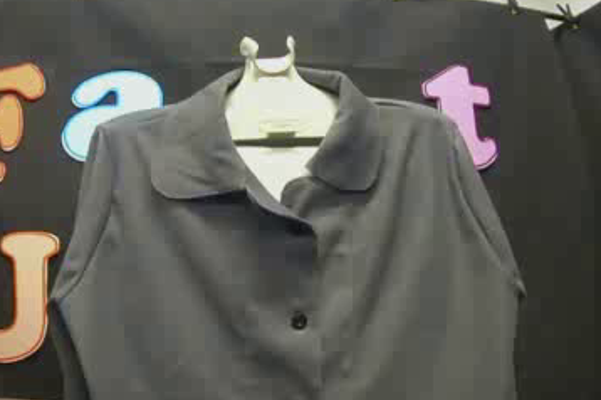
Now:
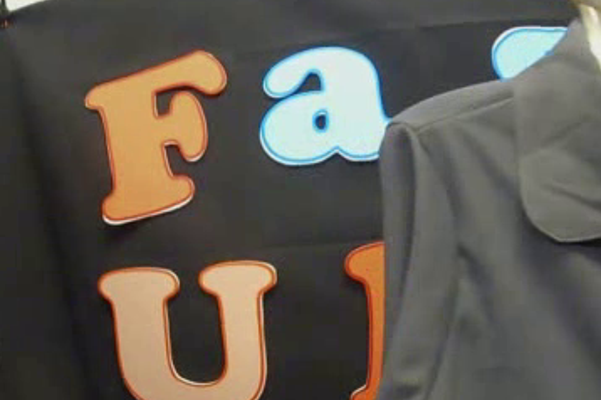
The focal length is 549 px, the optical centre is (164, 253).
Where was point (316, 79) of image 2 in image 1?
[114, 96]
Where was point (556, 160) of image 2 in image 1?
[177, 152]
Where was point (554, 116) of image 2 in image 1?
[187, 127]
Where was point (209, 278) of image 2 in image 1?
[8, 243]
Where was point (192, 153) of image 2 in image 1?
[7, 144]
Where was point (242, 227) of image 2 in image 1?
[38, 206]
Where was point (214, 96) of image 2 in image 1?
[32, 101]
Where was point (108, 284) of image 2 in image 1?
out of view
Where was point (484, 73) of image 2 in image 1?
hidden
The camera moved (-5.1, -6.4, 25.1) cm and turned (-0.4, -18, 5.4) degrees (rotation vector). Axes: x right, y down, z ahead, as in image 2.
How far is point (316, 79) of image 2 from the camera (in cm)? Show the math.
Match in image 1: (114, 96)
Lens distortion: too large to triangulate
Depth by eye ≈ 89.1 cm
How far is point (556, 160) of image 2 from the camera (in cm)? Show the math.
Match in image 1: (177, 152)
Lens distortion: too large to triangulate
Depth by eye ≈ 23.8 cm
